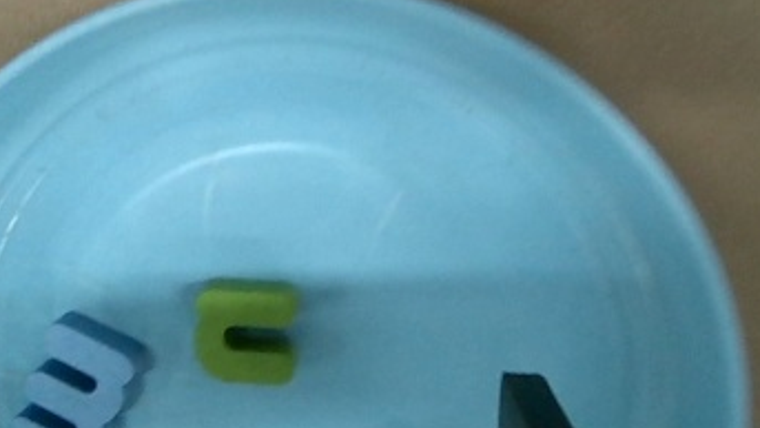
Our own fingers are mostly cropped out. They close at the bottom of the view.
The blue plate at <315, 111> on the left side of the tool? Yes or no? No
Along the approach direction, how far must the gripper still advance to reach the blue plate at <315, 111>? 4.3 centimeters
